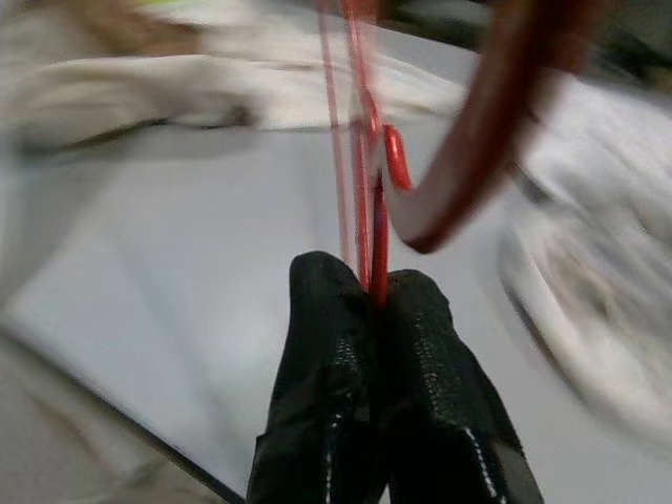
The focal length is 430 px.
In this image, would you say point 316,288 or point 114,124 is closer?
point 316,288

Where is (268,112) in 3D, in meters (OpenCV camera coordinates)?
(-0.062, -0.122, 0.376)

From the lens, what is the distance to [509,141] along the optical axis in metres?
0.081

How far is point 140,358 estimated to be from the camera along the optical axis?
20.2 cm

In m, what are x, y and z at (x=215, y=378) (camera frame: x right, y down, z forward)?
(-0.056, 0.059, 0.195)

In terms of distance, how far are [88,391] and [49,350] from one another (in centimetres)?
3.4

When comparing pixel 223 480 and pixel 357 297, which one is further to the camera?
pixel 223 480

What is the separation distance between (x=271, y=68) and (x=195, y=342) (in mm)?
309

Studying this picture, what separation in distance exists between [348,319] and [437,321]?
0.62 inches

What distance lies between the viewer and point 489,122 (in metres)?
0.081

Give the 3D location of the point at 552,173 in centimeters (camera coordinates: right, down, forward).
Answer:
(16.1, -5.7, 31.6)

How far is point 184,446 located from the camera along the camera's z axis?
17.5cm

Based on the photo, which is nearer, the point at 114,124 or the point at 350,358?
the point at 350,358

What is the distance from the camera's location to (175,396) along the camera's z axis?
189mm

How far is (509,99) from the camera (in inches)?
2.92

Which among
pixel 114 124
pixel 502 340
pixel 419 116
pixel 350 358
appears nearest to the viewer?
pixel 350 358

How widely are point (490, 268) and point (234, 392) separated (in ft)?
0.527

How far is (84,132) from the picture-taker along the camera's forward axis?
12.29 inches

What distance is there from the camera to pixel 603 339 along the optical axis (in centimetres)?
22.1

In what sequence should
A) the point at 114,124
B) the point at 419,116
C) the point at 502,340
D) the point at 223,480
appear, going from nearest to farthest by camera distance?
the point at 223,480 → the point at 502,340 → the point at 114,124 → the point at 419,116

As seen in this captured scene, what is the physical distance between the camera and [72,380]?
7.67 inches

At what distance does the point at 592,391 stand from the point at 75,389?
0.791ft

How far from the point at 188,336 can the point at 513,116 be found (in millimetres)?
184
